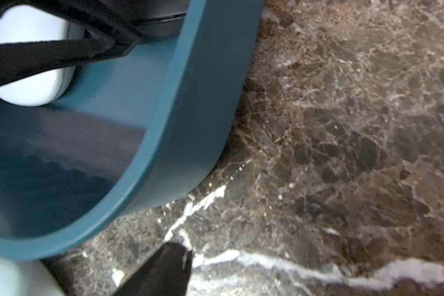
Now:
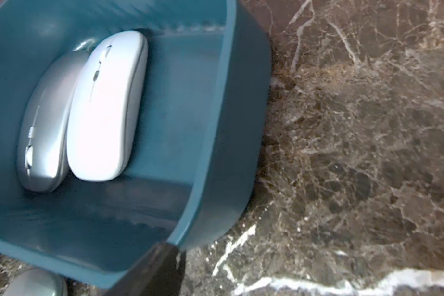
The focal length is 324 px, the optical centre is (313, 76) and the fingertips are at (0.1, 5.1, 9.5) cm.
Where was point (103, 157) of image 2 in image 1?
[35, 77]
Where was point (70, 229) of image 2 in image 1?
out of view
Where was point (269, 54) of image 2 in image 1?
out of view
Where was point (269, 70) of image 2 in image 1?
[262, 0]
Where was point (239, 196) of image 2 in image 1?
[209, 149]
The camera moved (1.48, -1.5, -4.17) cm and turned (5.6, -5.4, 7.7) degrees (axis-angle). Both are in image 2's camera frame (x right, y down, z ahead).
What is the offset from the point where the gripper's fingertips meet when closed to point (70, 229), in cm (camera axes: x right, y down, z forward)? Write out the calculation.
In image 1: out of view, so can't triangulate
Estimated depth ≈ 20.8 cm
Right of the camera ≈ -15.6 cm
Down from the camera ≈ 9.2 cm
From the fingertips = (right, down, depth) - fingertips = (-15.6, 9.2, 20.8) - (0.1, 5.1, 9.5) = (-15.7, 4.1, 11.3) cm
Is that point where the fingertips would close? no
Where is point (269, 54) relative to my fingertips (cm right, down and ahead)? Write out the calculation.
In image 1: out of view, so can't triangulate
Estimated depth ≈ 21.1 cm
Right of the camera = (x - centre x) × depth / focal length = (269 - 313) × 21.1 / 324 = -2.9 cm
Down from the camera = (y - centre y) × depth / focal length = (54 - 76) × 21.1 / 324 = -1.4 cm
From the fingertips = (right, down, depth) - fingertips = (-2.9, -1.4, 21.1) - (0.1, 5.1, 9.5) = (-3.0, -6.5, 11.6) cm
Is that point where the fingertips would close? no
